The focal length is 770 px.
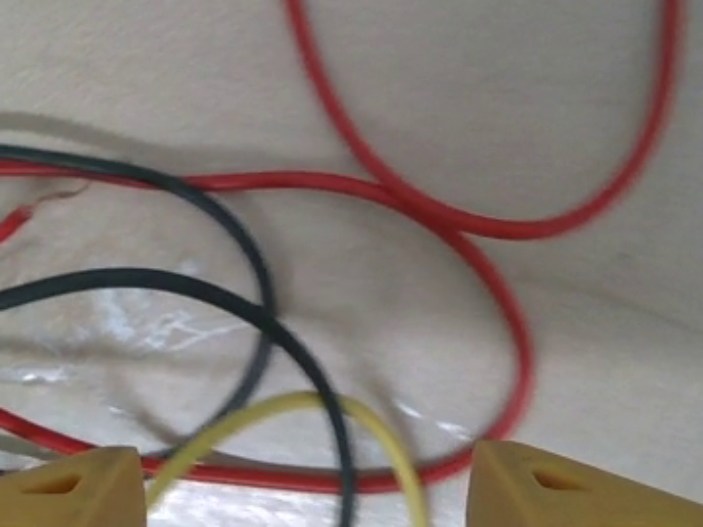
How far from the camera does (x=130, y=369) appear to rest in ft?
0.509

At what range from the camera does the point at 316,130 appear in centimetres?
14.3

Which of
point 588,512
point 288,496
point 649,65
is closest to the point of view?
point 588,512

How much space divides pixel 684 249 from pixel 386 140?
0.181 ft

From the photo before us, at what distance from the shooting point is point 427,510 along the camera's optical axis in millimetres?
151

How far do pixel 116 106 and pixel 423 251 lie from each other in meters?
0.066

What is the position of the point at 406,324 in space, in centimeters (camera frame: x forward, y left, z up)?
(14.6, -1.0, -1.1)

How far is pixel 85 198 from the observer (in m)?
0.150

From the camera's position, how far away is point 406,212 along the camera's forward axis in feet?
0.466

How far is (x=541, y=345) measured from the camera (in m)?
0.144

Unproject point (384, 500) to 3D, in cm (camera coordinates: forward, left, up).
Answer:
(15.2, -0.6, -4.5)

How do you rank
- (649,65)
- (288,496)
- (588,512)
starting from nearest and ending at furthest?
1. (588,512)
2. (649,65)
3. (288,496)

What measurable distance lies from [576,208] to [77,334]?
0.328 feet

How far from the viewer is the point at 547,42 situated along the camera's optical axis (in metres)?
0.135

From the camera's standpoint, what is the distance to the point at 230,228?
143mm

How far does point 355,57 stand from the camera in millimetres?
140

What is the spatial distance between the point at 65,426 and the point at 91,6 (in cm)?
8.5

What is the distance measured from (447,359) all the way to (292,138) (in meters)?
0.050

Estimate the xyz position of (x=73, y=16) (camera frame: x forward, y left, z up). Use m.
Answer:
(0.145, 0.055, 0.048)

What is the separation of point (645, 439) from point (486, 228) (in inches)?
1.86

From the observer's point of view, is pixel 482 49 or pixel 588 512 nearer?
pixel 588 512

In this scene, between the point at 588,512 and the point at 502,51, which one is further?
the point at 502,51
